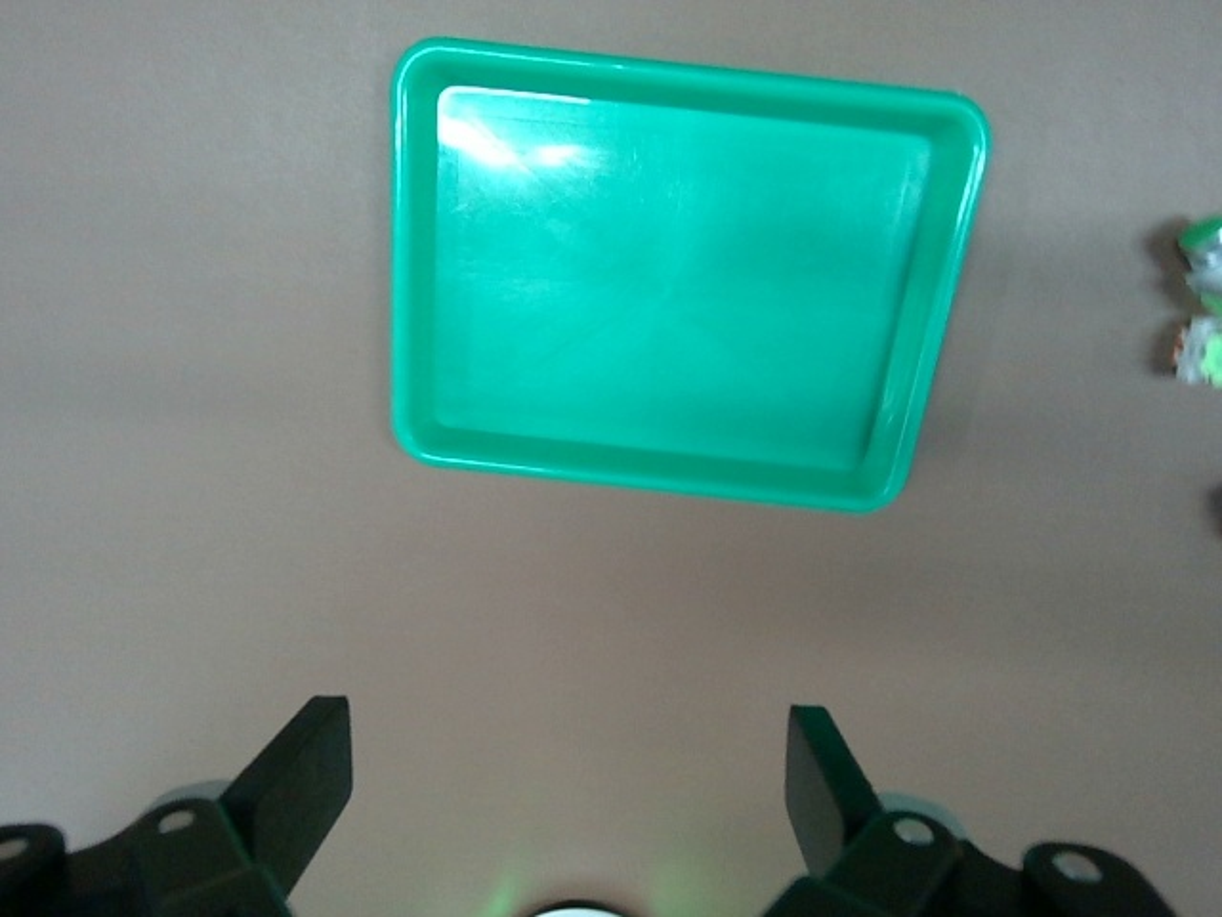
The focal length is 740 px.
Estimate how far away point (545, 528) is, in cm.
53.2
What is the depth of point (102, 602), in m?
0.567
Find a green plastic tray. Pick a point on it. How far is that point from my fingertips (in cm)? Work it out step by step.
Where the fingertips would meet: pixel (570, 746), depth ≈ 16.4 cm
Green plastic tray: pixel (673, 276), depth ≈ 46.5 cm
Ahead = object depth − fingertip depth = 46.5 − 16.4 = 30.1 cm
Right of the fingertips ≈ 4.5 cm
Down from the fingertips ≈ -18.2 cm
Distance = √(ahead² + right² + down²) = √(30.1² + 4.5² + (-18.2)²) = 35.5 cm
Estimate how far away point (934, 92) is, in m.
0.403
